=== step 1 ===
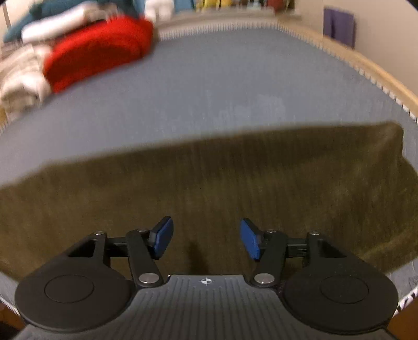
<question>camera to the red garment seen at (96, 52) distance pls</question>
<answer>Depth: 26.2 inches.</answer>
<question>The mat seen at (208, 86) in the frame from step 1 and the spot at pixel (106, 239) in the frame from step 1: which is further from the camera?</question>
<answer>I'd go with the mat seen at (208, 86) in the frame from step 1.</answer>
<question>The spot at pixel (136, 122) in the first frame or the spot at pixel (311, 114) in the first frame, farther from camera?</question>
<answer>The spot at pixel (136, 122) in the first frame is more distant.</answer>
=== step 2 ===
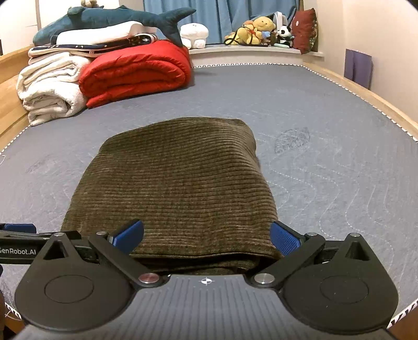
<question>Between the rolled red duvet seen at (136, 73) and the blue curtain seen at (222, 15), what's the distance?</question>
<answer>I'd say 55.0 inches.</answer>
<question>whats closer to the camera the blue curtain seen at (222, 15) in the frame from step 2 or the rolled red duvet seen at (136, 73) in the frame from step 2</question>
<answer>The rolled red duvet, I think.</answer>
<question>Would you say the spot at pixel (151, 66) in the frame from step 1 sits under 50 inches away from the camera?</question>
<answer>Yes.</answer>
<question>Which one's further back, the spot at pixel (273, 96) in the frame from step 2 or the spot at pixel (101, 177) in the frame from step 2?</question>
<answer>The spot at pixel (273, 96) in the frame from step 2 is deeper.</answer>
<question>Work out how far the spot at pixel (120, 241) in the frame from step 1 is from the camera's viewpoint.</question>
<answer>3.4 inches or so.</answer>
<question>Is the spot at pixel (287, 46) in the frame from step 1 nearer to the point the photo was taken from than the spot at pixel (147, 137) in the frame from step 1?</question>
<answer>No.</answer>
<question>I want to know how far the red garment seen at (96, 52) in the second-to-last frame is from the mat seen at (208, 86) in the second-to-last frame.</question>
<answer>I get 25.7 inches.</answer>
